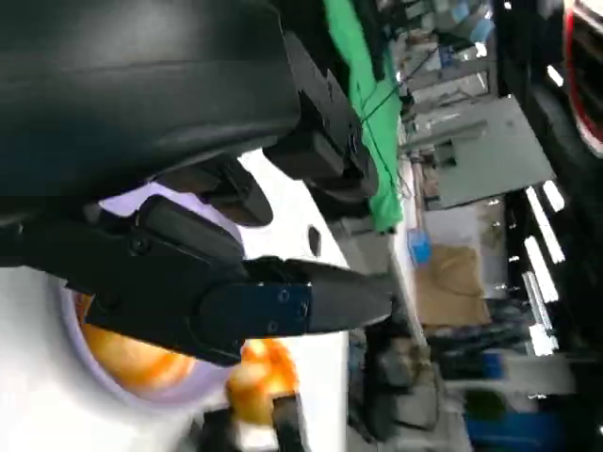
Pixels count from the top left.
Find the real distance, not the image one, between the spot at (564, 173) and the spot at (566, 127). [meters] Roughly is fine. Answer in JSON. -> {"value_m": 0.5}
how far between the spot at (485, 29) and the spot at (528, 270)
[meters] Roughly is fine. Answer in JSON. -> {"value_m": 4.9}
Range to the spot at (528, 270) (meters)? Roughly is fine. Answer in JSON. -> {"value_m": 5.2}
